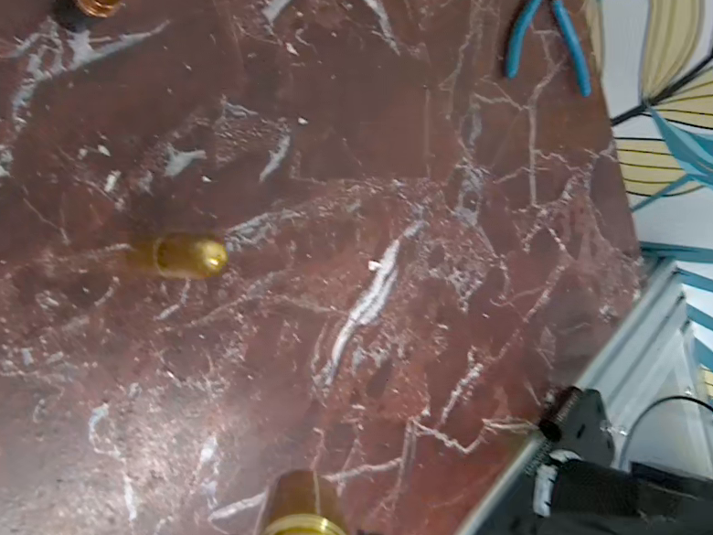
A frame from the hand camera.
Calculate the distance from the surface at (313, 524) to the surface at (113, 361). Use a full sentence. -> The Euclidean distance from the surface at (313, 524) to the surface at (113, 361) measures 21.3 centimetres.
Calculate the distance from the surface at (501, 276) to the surface at (251, 209). Use a full sentence. -> The Euclidean distance from the surface at (501, 276) to the surface at (251, 209) measures 24.0 centimetres.
Calculate the distance from the surface at (691, 26) to the surface at (14, 55). Use a full sentence. -> The Euclidean distance from the surface at (691, 26) to the surface at (14, 55) measures 60.0 centimetres.
For this image, determine the depth of the surface at (517, 167). Use a full sentence. -> In this image, the depth of the surface at (517, 167) is roughly 51.7 centimetres.
In this image, which is closer: the surface at (501, 276) or the surface at (113, 361)? Use a full sentence. -> Comparing the surface at (501, 276) with the surface at (113, 361), the nearer to the camera is the surface at (113, 361).
Which is farther from the spot the photo was taken from, the surface at (691, 26) or the surface at (14, 55)? Use a full sentence. -> From the camera's viewpoint, the farther of the surface at (691, 26) and the surface at (14, 55) is the surface at (691, 26).
From the camera, how far is the surface at (313, 524)? Use a full sentence. -> The surface at (313, 524) appears at a camera distance of 10.4 centimetres.
